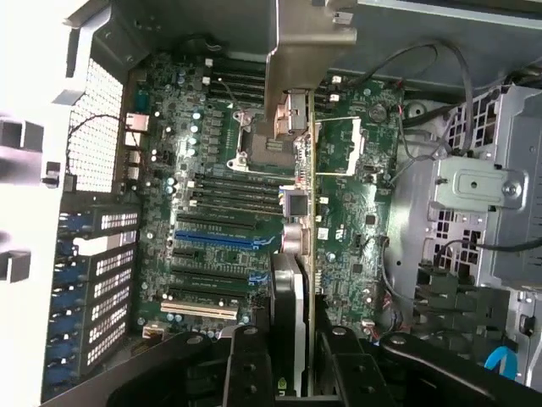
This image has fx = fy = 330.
**What's the distance from my viewpoint to the motherboard at [203, 195]? I need it in centimetres. Digits only.**
37.9

**What depth would a depth sensor at the camera report for the gpu at [290, 292]? I need it in centimetres. Digits only.**
12.3

**does the spot at pixel [49, 212] sit further than 30 cm away from the lens
Answer yes or no.**
no

**By what amount is the spot at pixel [156, 269] deeper than the spot at pixel [60, 85]? I need it in centimetres. Digits only.**
13.9

